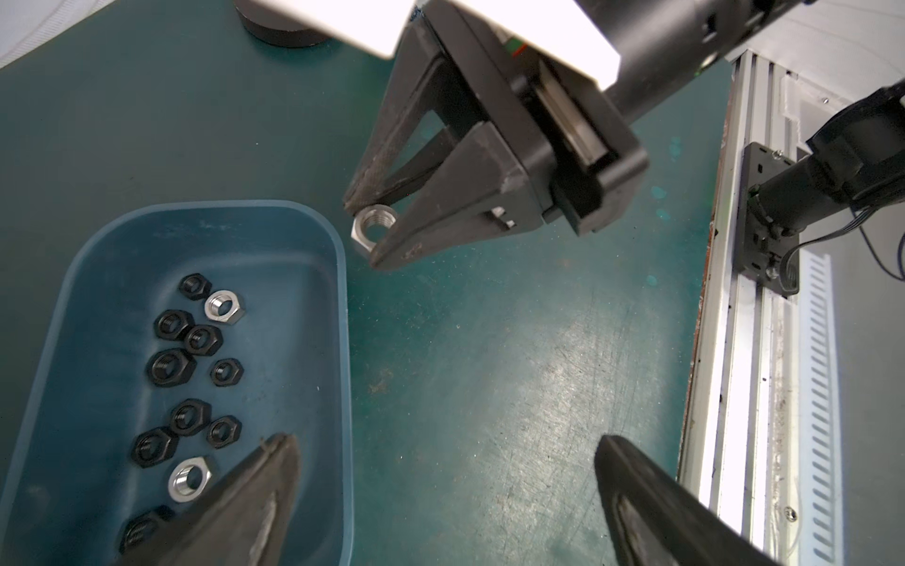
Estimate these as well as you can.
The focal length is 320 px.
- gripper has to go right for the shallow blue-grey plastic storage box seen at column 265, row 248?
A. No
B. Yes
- A
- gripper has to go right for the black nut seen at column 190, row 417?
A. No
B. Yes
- A
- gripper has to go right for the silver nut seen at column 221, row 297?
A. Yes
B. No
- B
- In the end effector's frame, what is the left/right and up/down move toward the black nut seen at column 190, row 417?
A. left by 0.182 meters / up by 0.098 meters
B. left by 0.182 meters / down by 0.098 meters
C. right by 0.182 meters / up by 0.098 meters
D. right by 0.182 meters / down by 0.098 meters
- B
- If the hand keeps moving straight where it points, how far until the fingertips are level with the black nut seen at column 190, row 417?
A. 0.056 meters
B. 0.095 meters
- B
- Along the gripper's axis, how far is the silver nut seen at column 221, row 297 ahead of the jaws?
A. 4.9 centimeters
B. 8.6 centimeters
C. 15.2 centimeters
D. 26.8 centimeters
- C
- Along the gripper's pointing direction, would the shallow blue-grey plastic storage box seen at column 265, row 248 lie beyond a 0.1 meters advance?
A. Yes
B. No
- A
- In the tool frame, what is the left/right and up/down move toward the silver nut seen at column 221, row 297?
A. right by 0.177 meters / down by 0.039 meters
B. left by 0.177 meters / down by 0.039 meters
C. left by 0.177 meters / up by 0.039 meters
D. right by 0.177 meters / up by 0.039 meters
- B
